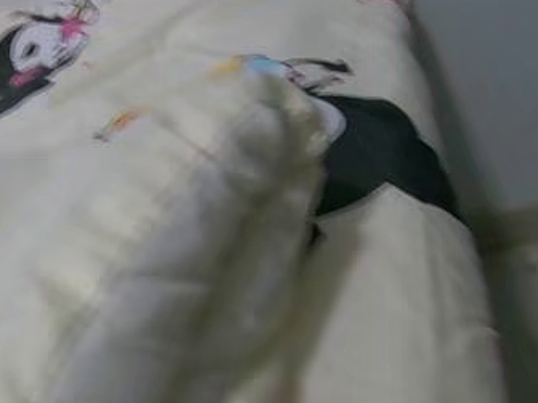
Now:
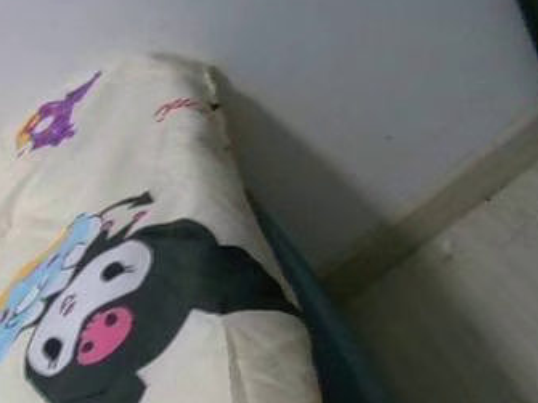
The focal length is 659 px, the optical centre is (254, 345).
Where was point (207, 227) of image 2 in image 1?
[408, 116]
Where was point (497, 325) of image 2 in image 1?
out of view
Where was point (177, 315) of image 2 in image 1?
[368, 182]
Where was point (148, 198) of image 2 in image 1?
[345, 68]
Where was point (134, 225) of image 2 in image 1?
[325, 87]
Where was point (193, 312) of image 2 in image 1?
[388, 186]
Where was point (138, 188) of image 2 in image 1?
[332, 55]
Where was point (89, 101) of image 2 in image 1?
out of view
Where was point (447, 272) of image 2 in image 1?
[525, 280]
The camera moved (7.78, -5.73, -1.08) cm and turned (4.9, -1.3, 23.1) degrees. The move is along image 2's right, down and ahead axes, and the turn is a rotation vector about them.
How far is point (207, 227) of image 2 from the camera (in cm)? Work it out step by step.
In image 1: (408, 116)
Lens distortion: small
Corrected for the turn = (408, 116) rotated by (-4.9, 1.3, -23.1) degrees = (330, 132)
Parallax in x = 330 − 207 = 123 px
Pixels from centre = 330 − 254 = 76 px
Depth = (focal length × move right − pixels from centre × move ahead) / parallax = (659 × 7.78 − 76 × (-1.08)) / 123 = (5127.02 − (-82.08)) / 123 = 5209.1 / 123 = 42.4 cm
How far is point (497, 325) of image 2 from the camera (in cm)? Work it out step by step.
In image 1: out of view, so can't triangulate
Estimated depth ≈ 86.1 cm
